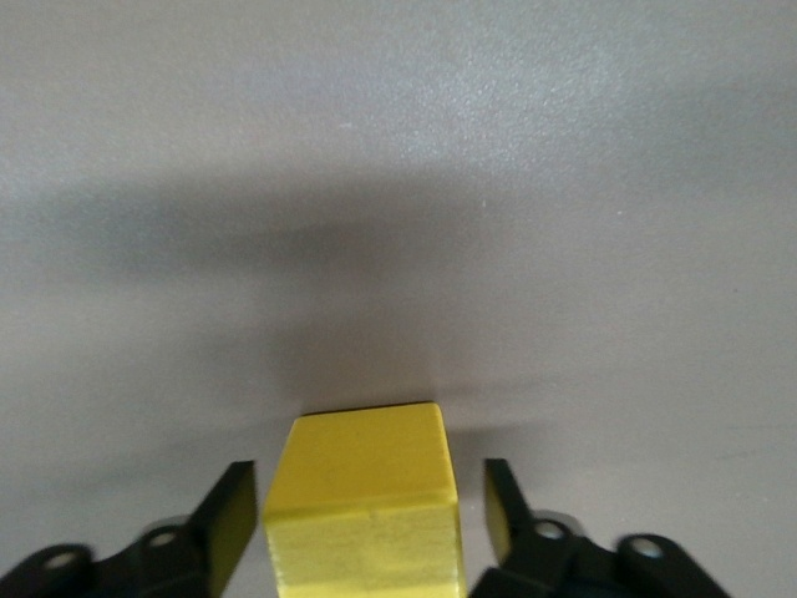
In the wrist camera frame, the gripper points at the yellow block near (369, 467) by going up.
